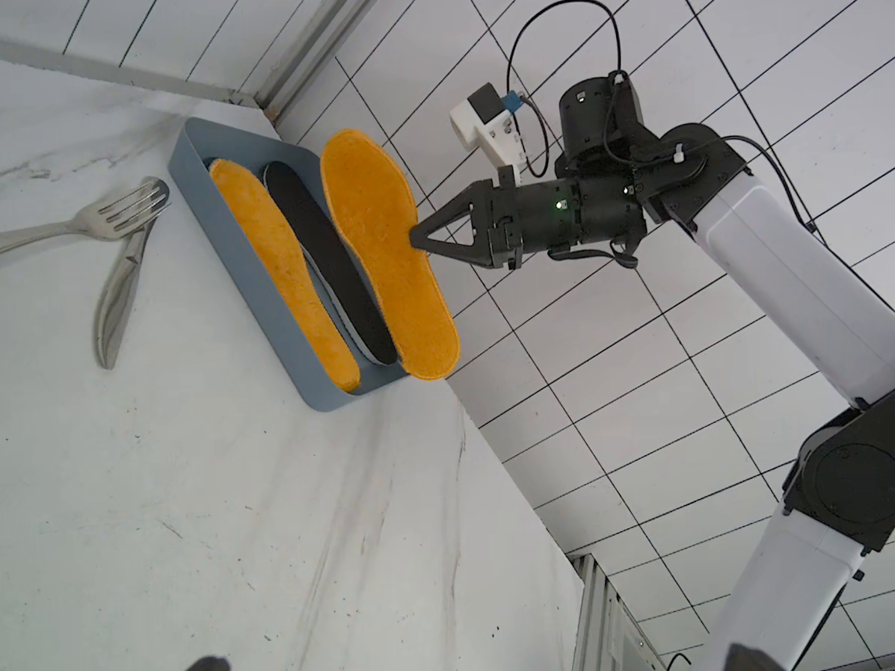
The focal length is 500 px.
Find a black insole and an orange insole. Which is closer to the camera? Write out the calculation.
Black insole: at (320, 240), depth ≈ 52.7 cm
Orange insole: at (250, 203), depth ≈ 46.3 cm
Compare the depths: 46.3 < 52.7
Closer: orange insole
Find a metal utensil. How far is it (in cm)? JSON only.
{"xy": [116, 302], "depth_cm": 34.1}
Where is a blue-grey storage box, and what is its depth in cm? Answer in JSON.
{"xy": [211, 140], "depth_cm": 45.9}
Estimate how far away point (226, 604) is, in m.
0.31
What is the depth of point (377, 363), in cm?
50.9
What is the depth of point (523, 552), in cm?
61.4
